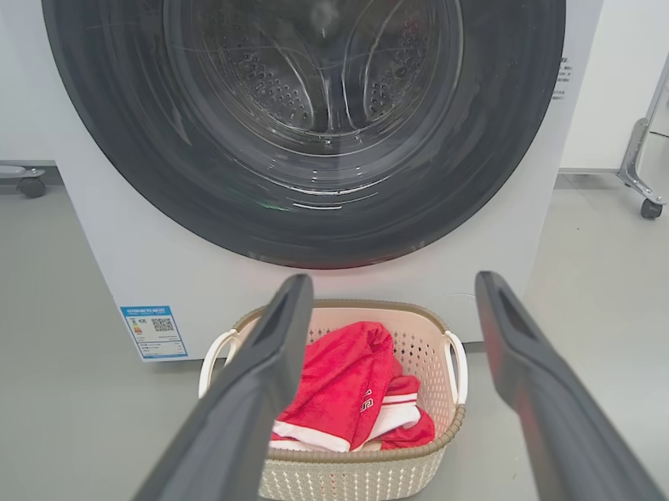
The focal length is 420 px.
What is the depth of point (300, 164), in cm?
45.9
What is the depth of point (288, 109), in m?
0.45
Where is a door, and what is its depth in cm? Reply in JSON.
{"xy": [300, 83], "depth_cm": 43.8}
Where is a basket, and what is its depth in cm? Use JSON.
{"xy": [353, 476], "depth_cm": 39.7}
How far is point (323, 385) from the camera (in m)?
0.49
